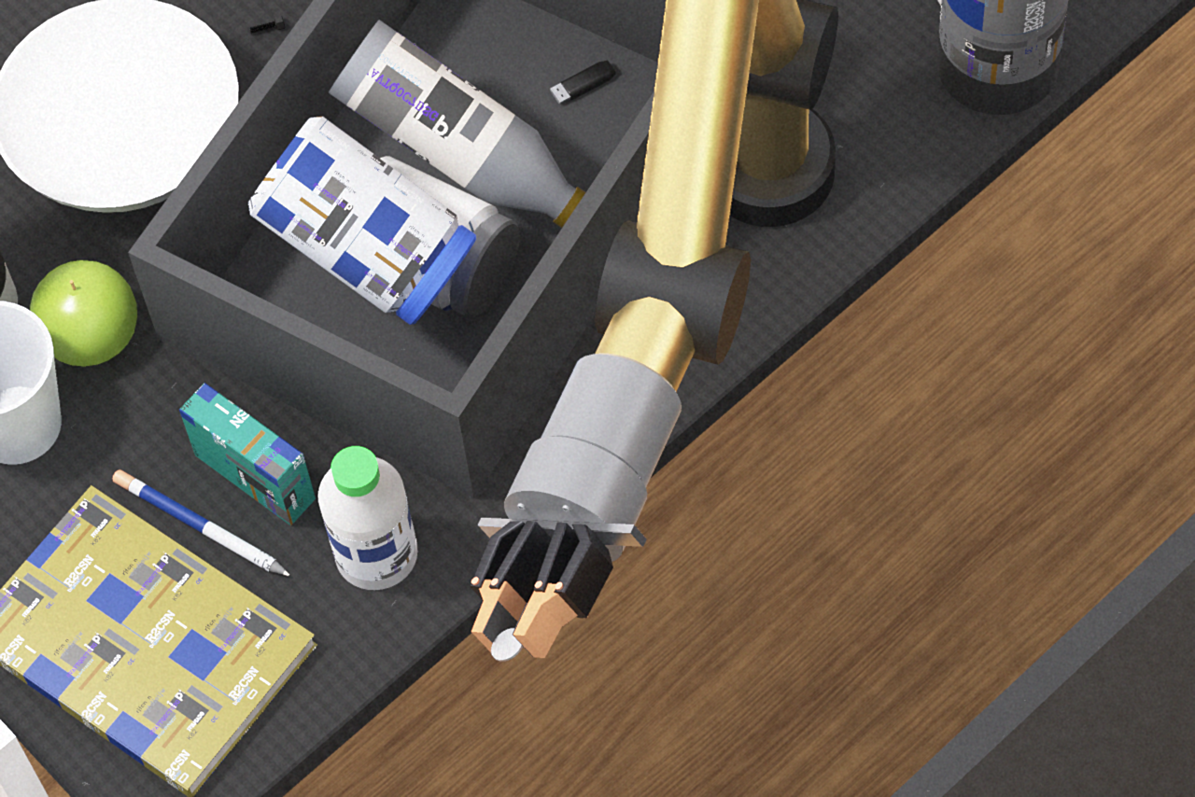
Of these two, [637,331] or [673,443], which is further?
[673,443]

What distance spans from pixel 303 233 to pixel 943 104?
0.497 metres

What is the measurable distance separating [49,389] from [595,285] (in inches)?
14.93

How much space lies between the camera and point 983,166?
233.7 centimetres

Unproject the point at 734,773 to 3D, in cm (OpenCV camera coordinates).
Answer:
(12.0, 33.0, 288.6)

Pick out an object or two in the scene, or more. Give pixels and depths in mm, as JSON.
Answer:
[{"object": "bottle", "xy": [368, 520], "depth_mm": 2123}, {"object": "plug", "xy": [583, 81], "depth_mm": 2373}]

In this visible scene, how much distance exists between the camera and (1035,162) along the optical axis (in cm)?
316.4

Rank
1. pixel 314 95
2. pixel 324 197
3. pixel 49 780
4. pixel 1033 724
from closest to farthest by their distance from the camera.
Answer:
pixel 1033 724, pixel 324 197, pixel 314 95, pixel 49 780

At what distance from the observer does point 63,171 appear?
7.755ft

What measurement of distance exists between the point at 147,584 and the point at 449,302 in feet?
0.931

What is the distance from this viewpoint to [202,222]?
2.252 metres

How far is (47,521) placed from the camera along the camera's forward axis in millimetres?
2242

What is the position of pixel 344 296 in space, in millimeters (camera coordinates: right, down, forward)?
(-178, -72, 2310)

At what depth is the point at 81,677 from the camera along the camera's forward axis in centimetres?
216.8

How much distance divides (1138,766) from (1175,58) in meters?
1.208

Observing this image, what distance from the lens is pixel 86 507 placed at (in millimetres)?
2227

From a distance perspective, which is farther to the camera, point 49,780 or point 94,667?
point 49,780

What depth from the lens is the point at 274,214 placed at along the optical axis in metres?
2.162
